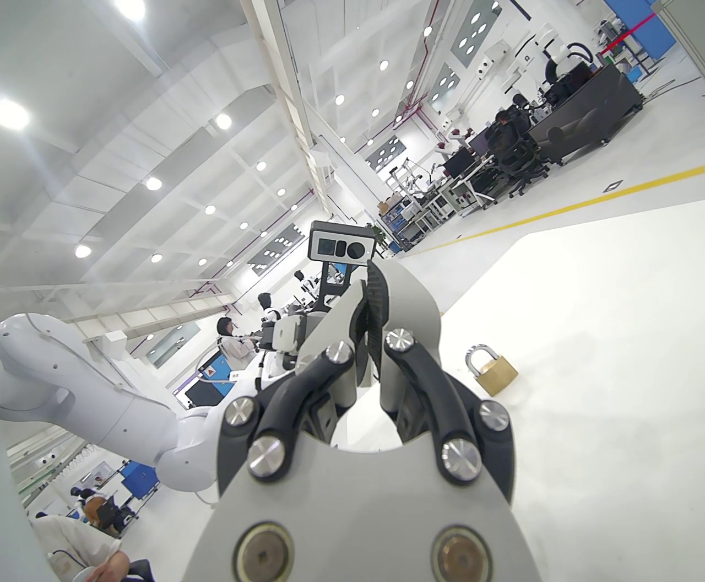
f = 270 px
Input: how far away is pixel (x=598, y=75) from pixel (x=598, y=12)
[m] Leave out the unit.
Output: 2.72
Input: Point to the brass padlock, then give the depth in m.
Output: (x=492, y=370), 0.31 meters
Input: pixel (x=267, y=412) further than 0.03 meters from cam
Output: Yes.
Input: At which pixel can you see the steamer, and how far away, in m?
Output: No steamer visible.
